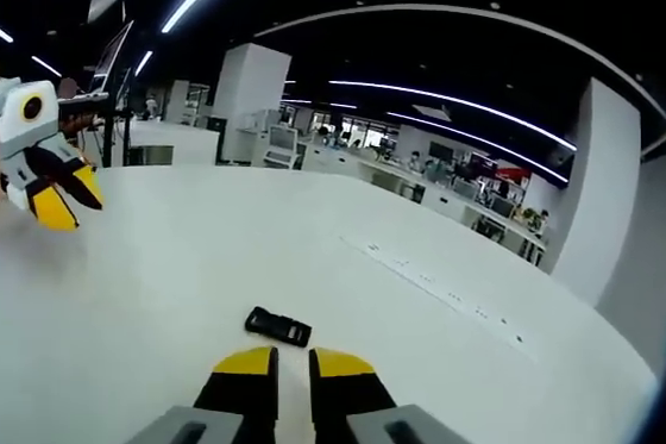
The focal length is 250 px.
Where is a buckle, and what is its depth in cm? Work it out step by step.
Pixel: (277, 327)
Endpoints: (248, 317), (310, 337)
Size in the image = √((310 − 248)² + (337 − 317)²) = 65 px
Actual size ≈ 4.2 cm
Distance = focal length × actual size ÷ size in the image = 250 × 4.2 ÷ 65 = 16.2 cm
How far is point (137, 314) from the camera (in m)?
0.139
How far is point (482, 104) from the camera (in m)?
2.958
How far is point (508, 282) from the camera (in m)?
0.333
